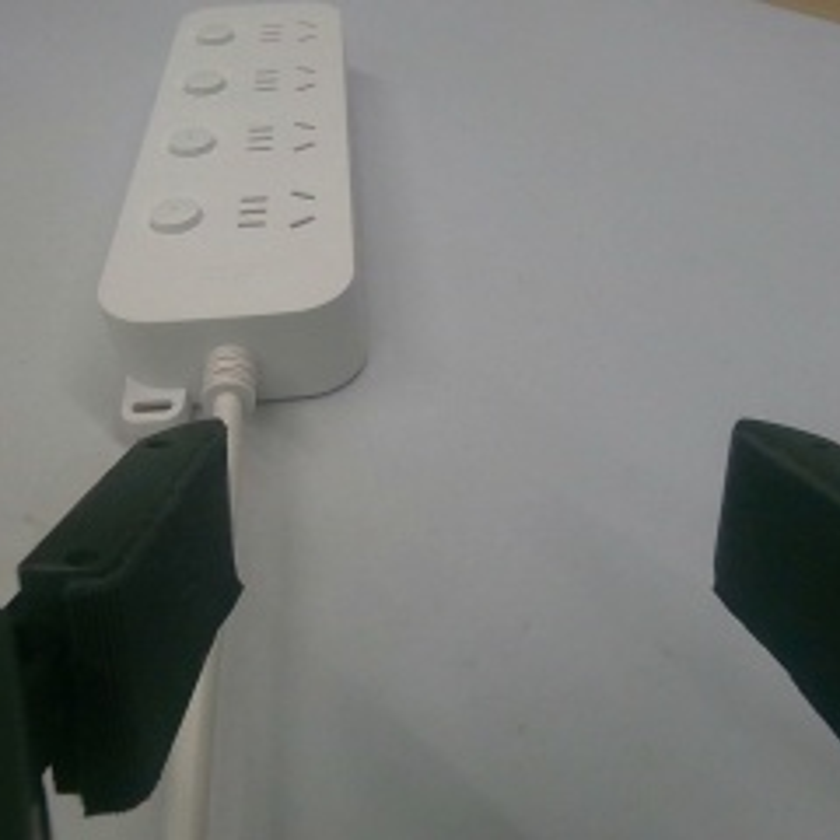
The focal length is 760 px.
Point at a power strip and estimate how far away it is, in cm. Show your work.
Position in the image: (229, 271)
Edge pixels: (119, 224), (353, 208)
Size in the image = √((353 - 119)² + (224 - 208)²) = 235 px
Actual size ≈ 6.7 cm
Distance = focal length · actual size / size in the image = 760 · 6.7 / 235 = 21.7 cm
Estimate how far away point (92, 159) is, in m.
0.304
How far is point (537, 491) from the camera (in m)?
0.189
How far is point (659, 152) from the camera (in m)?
0.297
